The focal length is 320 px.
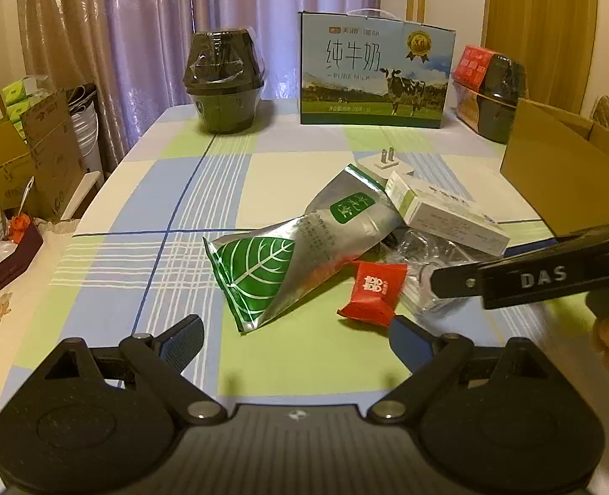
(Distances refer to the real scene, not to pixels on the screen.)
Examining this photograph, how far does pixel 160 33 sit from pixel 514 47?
4.402 ft

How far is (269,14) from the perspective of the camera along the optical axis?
109.2 centimetres

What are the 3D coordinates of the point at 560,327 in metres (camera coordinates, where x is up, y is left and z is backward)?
(-0.074, -0.233, -0.211)

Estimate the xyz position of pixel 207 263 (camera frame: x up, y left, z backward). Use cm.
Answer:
(-1.4, 8.6, -27.1)

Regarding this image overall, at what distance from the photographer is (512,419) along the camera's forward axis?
0.160ft

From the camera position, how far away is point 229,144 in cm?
45.5

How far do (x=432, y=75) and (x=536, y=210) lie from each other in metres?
0.29

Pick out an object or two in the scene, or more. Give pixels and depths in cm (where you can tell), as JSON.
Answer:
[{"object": "milk carton", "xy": [375, 70], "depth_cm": 45.8}, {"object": "open cardboard box", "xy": [566, 164]}]

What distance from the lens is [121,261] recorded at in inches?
10.55

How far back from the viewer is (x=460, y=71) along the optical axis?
52.7 centimetres

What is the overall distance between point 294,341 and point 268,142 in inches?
13.15

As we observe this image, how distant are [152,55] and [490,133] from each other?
4.474ft

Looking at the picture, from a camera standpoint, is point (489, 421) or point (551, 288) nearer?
point (489, 421)

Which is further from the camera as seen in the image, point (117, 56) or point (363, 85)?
point (117, 56)

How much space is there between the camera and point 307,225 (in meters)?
0.24

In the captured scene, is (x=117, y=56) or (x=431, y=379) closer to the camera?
(x=431, y=379)

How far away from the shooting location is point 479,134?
0.54m

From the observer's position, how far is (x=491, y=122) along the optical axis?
0.49 metres
